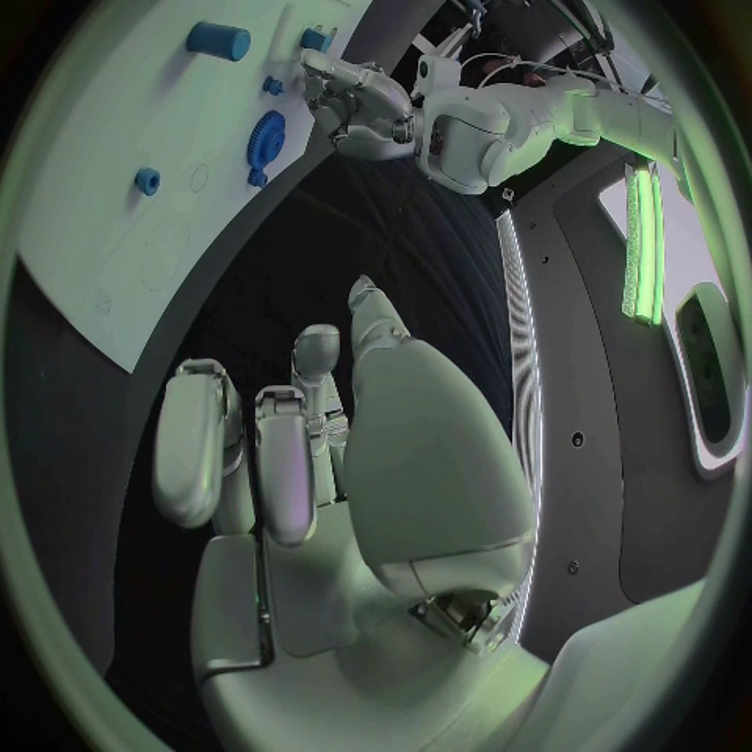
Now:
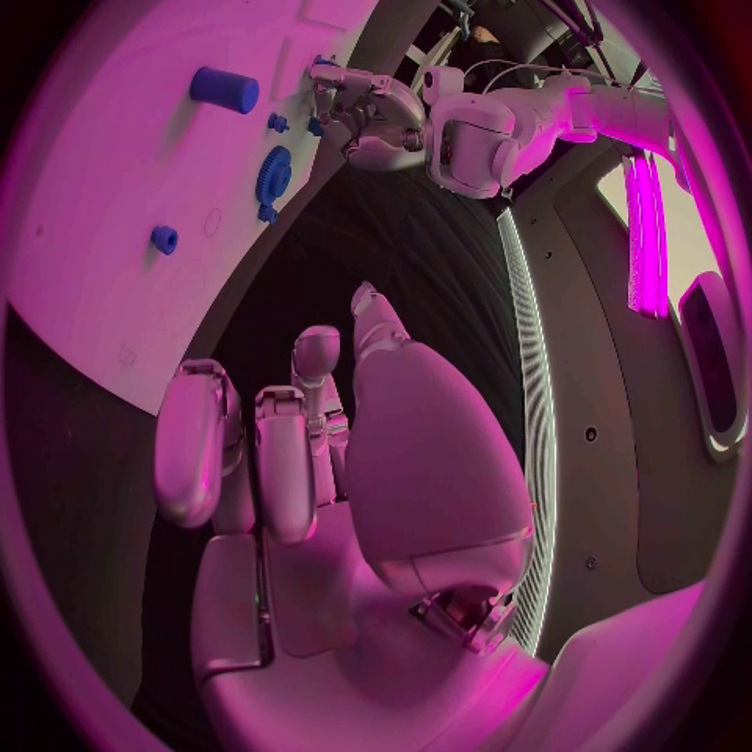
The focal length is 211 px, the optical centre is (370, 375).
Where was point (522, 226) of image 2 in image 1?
[521, 229]
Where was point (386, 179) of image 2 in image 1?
[383, 166]
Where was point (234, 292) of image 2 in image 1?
[220, 258]
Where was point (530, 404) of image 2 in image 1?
[518, 407]
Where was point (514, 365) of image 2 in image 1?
[505, 367]
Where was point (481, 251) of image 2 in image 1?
[478, 249]
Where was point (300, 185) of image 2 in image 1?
[294, 156]
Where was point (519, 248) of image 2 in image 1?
[516, 249]
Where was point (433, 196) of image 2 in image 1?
[433, 190]
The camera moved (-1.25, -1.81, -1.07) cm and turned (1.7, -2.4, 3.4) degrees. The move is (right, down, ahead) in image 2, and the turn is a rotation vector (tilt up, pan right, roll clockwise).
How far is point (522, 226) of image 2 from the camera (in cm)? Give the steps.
In image 1: (521, 229)
Lens distortion: too large to triangulate
Depth by eye ~ 189.4 cm
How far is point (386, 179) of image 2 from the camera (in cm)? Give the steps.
In image 1: (383, 166)
Lens distortion: too large to triangulate
Depth by eye ~ 96.8 cm
